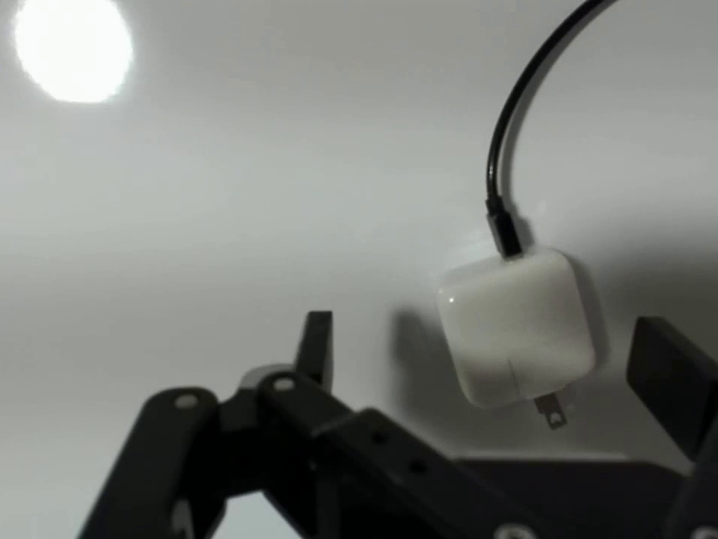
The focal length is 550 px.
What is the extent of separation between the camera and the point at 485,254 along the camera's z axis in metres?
0.20

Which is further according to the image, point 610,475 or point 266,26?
point 266,26

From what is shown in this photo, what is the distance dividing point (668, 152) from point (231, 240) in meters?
0.16

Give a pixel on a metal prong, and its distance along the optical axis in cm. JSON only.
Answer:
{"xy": [551, 409], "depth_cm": 19.9}

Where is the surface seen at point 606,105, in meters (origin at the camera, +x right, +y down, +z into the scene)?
(0.086, -0.057, 0.187)

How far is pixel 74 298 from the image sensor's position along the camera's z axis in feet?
0.68

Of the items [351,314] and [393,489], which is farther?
[351,314]

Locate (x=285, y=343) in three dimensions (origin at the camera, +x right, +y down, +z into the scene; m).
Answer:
(-0.028, 0.028, 0.208)

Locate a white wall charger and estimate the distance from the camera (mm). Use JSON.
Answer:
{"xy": [515, 330], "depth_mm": 178}

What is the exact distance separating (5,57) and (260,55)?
0.09 m

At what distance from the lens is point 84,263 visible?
205mm

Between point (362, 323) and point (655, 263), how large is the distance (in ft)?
0.36

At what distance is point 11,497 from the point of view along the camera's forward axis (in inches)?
8.84

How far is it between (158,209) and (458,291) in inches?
4.34

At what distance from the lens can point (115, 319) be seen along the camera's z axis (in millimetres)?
209

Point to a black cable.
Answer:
[495, 156]

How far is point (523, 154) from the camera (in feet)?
0.63

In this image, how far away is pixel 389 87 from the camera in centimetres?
18.9

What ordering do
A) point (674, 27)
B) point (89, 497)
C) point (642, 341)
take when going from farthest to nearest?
1. point (89, 497)
2. point (674, 27)
3. point (642, 341)

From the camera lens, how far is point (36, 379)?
21.4cm
